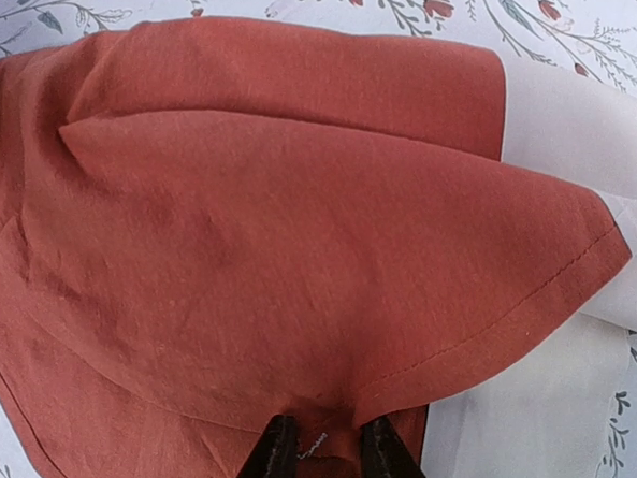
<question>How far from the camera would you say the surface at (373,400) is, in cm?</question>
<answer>9.0 centimetres.</answer>
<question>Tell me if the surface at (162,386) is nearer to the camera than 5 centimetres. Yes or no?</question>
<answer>No.</answer>
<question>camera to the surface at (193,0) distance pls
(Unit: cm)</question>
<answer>11.3 centimetres.</answer>
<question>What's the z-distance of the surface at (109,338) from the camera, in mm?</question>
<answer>95 millimetres.</answer>
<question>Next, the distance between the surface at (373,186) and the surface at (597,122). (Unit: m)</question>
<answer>0.095 metres.</answer>
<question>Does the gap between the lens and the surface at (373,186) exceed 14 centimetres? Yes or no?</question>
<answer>No.</answer>
